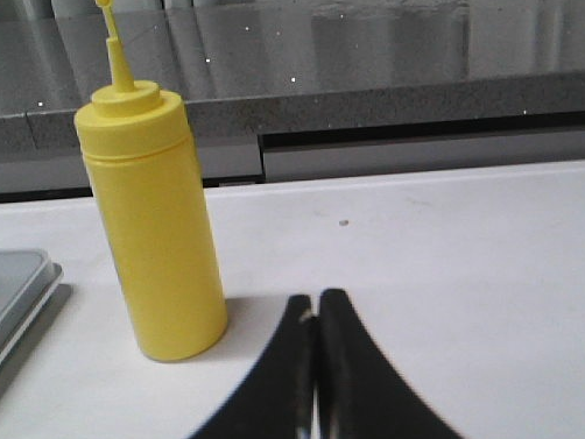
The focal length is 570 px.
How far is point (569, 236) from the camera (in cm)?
45.5
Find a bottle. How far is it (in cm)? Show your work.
Location: (138, 146)
Edges: (92, 189), (196, 158)
Apparent span = sqrt((196 - 92)^2 + (189 - 158)^2) = 109 px
Real span: about 5.9 cm
Depth = focal length * real span / apparent span = 570 * 5.9 / 109 = 30.9 cm
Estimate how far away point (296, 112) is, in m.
0.549
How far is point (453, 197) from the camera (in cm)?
52.8
